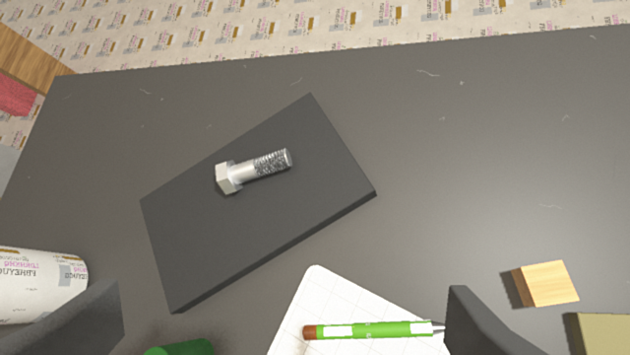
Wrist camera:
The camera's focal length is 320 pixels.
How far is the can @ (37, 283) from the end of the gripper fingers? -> approximately 36.0 centimetres
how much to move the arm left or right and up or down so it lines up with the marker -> 5.6 centimetres right, 12.4 centimetres down
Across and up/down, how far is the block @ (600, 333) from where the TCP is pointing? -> 21.1 centimetres right, 9.8 centimetres down
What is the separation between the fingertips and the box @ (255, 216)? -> approximately 23.8 centimetres
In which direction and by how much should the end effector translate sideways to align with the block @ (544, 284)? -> 17.7 centimetres right
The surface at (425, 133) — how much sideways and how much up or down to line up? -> 12.0 centimetres right, 3.2 centimetres up
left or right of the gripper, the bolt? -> left
